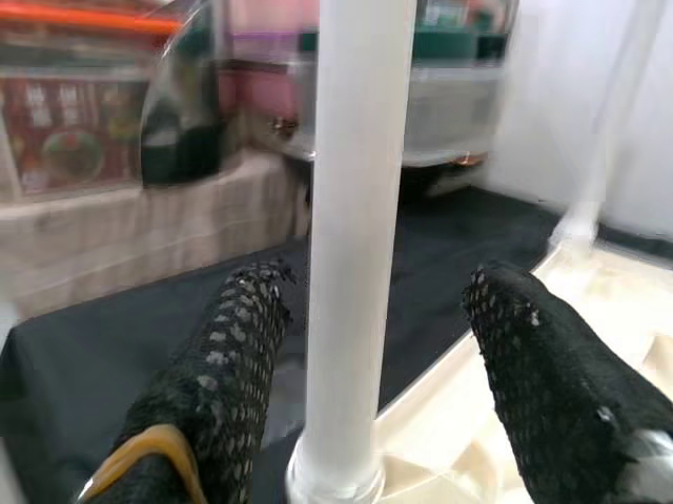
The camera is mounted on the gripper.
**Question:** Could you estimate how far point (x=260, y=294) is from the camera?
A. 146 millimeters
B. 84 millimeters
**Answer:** B

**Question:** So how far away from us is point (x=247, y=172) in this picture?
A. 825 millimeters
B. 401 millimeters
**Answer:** A

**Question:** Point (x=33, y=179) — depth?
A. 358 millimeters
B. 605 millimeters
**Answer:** B

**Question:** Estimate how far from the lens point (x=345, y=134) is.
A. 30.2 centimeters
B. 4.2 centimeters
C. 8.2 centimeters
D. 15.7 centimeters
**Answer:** D

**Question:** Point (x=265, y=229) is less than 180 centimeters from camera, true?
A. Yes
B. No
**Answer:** A

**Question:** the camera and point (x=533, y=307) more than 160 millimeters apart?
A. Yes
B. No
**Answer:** B

